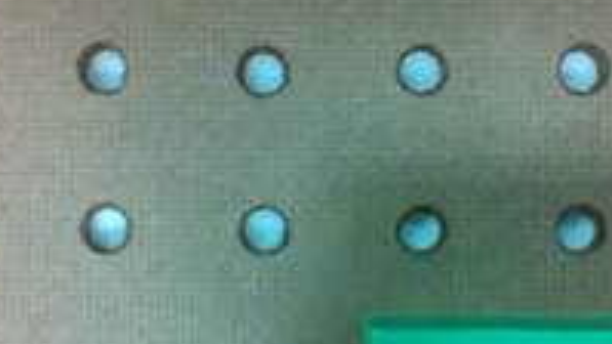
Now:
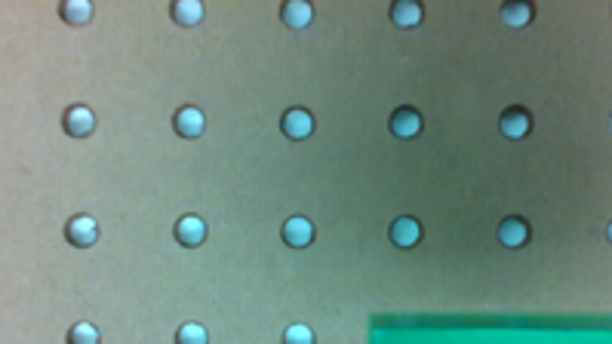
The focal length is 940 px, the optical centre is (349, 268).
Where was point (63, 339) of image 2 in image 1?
out of view
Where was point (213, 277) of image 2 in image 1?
[140, 297]
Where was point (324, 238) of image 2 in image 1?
[302, 239]
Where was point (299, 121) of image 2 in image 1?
[266, 68]
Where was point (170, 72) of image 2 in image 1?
out of view
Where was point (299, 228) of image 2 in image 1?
[266, 225]
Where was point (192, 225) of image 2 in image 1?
[109, 221]
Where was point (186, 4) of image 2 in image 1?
out of view
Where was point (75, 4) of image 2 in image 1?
out of view
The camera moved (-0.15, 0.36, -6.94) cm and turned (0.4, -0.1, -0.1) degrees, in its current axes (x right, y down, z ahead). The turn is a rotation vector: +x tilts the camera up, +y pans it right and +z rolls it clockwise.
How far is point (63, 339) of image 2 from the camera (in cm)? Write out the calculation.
Match in image 1: out of view, so can't triangulate
Depth by eye ~ 22.2 cm
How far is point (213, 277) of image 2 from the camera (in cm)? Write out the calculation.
Match in image 1: (140, 297)
Lens distortion: small
Corrected for the turn = (140, 297) rotated by (-0.4, 0.1, 0.1) degrees = (142, 303)
Parallax in x = 142 - 213 = -71 px
Pixels from centre = 142 - 349 = -207 px
Depth = (focal length * move right - pixels from centre * move ahead) / parallax = (940 * (-0.15) - (-207) * (-6.94)) / (-71) = (-141 - 1436.58) / (-71) = -1577.58 / (-71) = 22.2 cm
